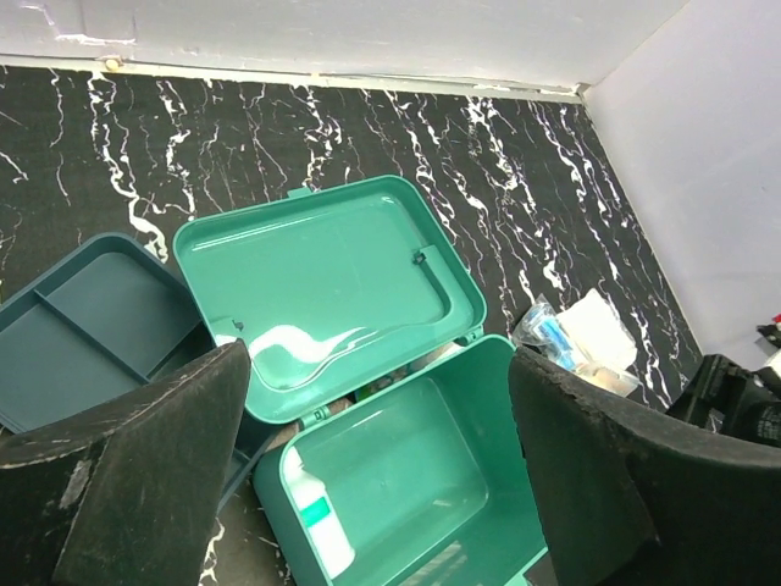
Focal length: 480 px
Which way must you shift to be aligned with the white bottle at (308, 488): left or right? Left.
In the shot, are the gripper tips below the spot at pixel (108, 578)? No.
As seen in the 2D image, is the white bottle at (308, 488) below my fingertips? Yes.
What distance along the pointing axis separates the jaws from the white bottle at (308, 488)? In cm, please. Approx. 4.0 cm.
